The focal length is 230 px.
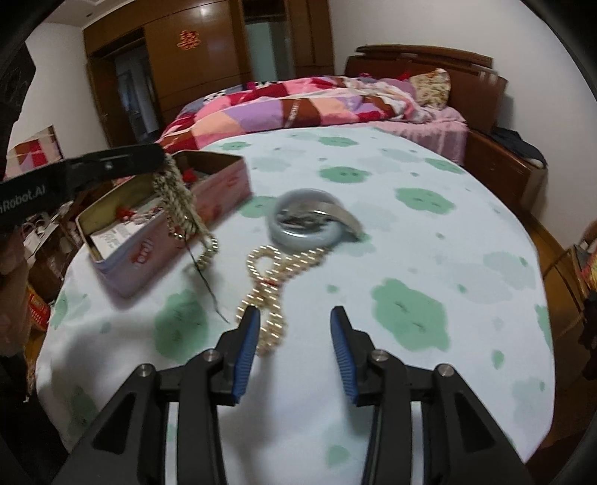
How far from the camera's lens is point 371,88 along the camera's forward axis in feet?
3.814

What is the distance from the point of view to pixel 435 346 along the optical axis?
0.374 ft

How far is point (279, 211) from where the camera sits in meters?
0.212

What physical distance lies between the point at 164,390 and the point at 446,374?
3.99 inches

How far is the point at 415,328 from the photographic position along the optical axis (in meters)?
0.127

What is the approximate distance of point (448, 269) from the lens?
154mm

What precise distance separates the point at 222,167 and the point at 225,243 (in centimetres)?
13.1

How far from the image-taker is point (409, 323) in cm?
13.1

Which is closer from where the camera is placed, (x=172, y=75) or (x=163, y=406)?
(x=163, y=406)

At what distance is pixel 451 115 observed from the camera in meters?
1.038

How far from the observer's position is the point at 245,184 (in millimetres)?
258

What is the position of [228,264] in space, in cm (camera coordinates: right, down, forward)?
(-5.4, 0.8, 19.1)

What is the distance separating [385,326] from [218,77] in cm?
348.8

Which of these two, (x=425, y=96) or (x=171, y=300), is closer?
(x=171, y=300)

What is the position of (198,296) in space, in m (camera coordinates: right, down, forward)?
(-0.073, 0.033, 0.168)

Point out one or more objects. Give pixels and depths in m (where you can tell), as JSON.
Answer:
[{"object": "tablecloth", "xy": [429, 239], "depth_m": 0.181}, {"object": "open tin", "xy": [164, 228]}, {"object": "pale bangle", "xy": [305, 236]}, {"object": "pearl necklace", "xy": [272, 284]}, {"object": "gold bead necklace", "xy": [179, 202]}]

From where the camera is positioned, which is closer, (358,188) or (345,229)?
(345,229)

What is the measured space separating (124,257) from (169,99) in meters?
3.407
